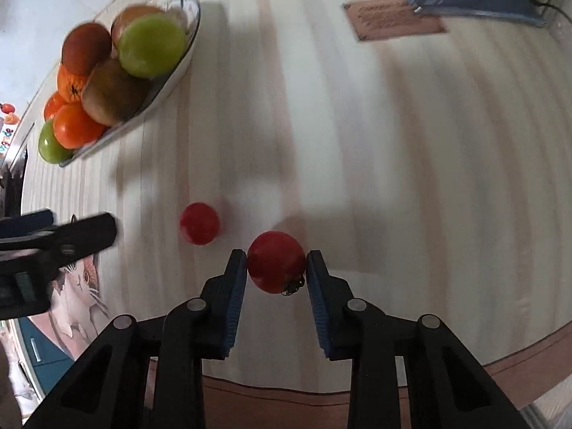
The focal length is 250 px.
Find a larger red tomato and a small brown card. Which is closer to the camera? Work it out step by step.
Larger red tomato: at (276, 257), depth ≈ 11.7 cm
Small brown card: at (383, 18), depth ≈ 14.0 cm
Compare the depths: 11.7 < 14.0
Closer to the camera: larger red tomato
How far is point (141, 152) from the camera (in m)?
0.202
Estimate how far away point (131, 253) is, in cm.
19.1
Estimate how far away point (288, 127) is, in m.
0.155
